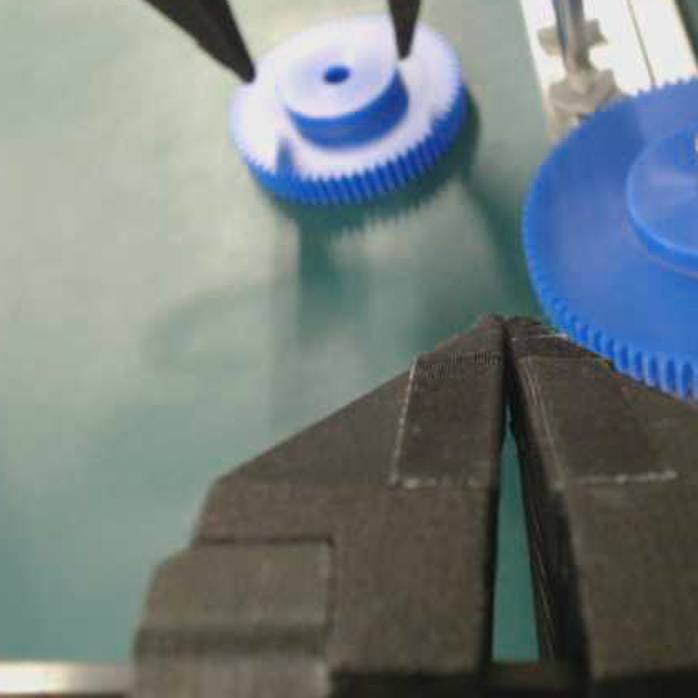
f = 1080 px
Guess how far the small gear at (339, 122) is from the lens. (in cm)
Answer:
47.4
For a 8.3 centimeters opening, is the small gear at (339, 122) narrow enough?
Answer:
no
